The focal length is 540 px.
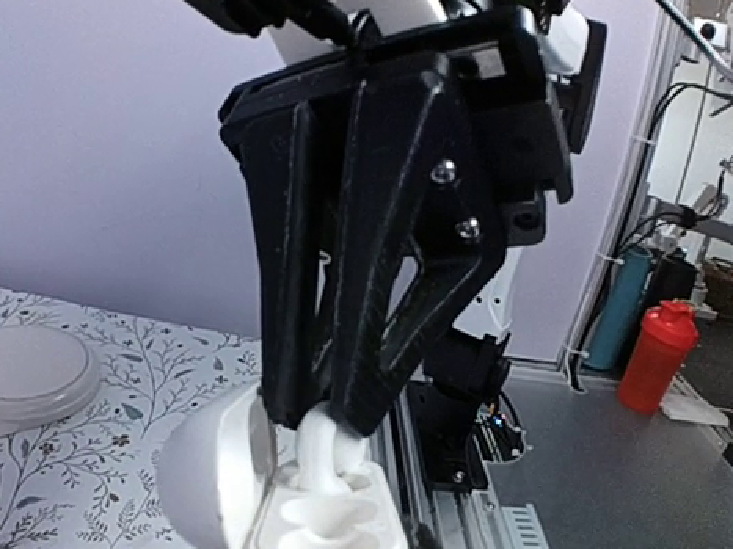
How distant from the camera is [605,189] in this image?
28.76 inches

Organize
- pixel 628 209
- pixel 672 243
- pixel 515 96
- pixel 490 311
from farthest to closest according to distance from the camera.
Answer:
pixel 672 243, pixel 628 209, pixel 490 311, pixel 515 96

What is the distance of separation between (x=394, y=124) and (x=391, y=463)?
1.570ft

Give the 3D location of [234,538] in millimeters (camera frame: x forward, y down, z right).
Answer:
(72, 40, -19)

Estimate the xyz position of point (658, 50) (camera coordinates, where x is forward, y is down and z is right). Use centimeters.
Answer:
(65.0, -31.9, 42.5)

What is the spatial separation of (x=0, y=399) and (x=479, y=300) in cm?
49.0

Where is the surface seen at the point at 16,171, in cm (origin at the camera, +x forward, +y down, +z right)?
(67.5, -15.7, -52.3)

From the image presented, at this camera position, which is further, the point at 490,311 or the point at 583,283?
the point at 583,283

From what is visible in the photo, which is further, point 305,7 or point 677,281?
point 677,281

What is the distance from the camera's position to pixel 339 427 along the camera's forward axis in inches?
4.12

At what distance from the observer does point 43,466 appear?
40.9 centimetres

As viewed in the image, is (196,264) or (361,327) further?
(196,264)

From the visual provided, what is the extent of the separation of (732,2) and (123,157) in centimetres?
89.7

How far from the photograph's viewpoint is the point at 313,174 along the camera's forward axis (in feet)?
0.421

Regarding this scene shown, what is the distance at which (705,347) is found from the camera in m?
3.334

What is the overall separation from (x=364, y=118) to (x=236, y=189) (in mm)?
616

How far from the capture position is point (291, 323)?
115 mm

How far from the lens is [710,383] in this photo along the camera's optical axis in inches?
108.63

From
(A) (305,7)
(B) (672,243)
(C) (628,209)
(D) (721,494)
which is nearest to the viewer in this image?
(A) (305,7)

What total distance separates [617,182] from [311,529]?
772mm

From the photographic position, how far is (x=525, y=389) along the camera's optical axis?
2.436 ft

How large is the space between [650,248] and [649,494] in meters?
0.396

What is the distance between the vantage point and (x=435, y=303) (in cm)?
13.8
